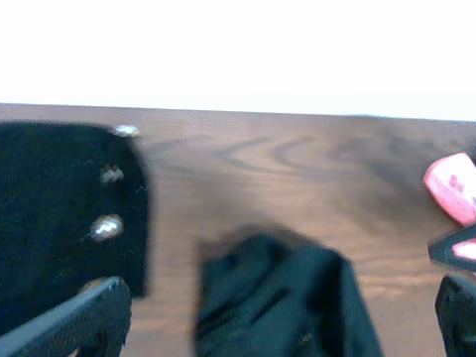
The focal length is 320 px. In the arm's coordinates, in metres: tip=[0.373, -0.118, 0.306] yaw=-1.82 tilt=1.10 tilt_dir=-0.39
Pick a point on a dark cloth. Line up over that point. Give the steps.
Dark cloth: pixel (282, 310)
Going straight down, the gripper lands: below the image
Error right in the image ≈ 0.082 m
Error up in the image ≈ 0.062 m
Image right, in the arm's axes = (cos(yaw), sin(yaw)) = (cos(-1.82), sin(-1.82)) = (-0.247, -0.969)
Image up, in the arm's axes = (-sin(yaw), cos(yaw)) = (0.969, -0.247)
Move = error right · image right + error up · image up = 0.082 · (-0.247, -0.969) + 0.062 · (0.969, -0.247) = (0.040, -0.095) m
Goal = tip + move = (0.373, -0.118) + (0.040, -0.095) = (0.413, -0.213) m
Distance to move = √(0.040² + (-0.095)²) = 0.103 m
Lined up to begin with (within 0.02 m)? 0.103 ≥ 0.02, so no
